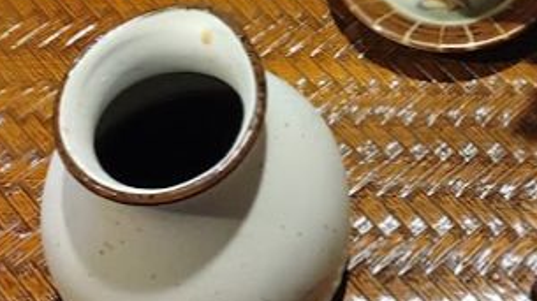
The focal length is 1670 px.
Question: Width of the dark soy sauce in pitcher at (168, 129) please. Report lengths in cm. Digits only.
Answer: 3.9

